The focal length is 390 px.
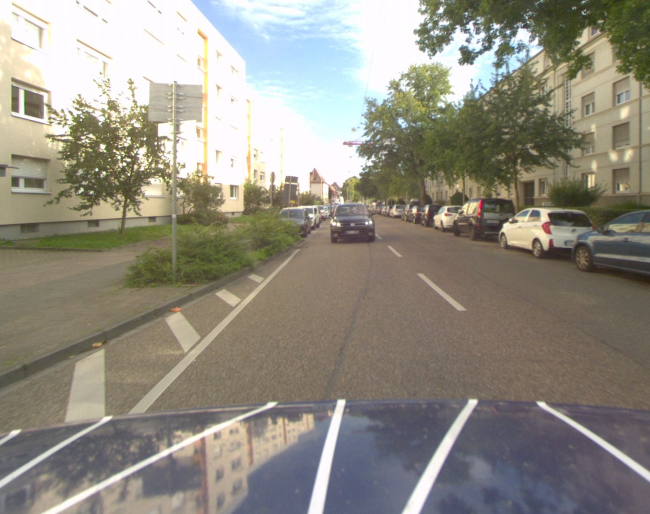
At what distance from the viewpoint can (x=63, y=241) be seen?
49.4ft

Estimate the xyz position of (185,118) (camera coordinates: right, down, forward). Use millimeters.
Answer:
(-2645, -2646, 7281)

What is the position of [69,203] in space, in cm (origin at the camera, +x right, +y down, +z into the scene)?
(-1080, -233, 1693)

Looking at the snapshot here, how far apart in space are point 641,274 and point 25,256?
52.8 ft

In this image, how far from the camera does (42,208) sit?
15626mm

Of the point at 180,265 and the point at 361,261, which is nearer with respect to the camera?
the point at 180,265

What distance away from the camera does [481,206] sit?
614 inches

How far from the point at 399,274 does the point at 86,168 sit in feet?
41.0

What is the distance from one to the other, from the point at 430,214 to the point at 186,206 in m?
16.0

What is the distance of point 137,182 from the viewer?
16163mm

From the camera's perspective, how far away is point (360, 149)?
157 ft

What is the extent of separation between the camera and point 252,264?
9.79 m

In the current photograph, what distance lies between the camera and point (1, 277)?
9.21 metres

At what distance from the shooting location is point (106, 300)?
7146mm

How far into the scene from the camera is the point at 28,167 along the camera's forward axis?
1504cm

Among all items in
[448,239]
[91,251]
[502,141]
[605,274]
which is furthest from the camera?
[502,141]

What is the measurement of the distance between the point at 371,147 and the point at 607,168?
88.4 ft

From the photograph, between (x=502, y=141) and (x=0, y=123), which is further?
(x=502, y=141)

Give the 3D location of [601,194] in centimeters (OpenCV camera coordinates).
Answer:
(1760, -397, 2362)

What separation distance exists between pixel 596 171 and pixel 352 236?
23.3m

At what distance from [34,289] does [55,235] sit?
10.0 m

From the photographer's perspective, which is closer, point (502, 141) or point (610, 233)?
point (610, 233)

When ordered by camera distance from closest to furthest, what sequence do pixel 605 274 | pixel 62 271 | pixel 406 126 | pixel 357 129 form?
pixel 605 274 → pixel 62 271 → pixel 357 129 → pixel 406 126
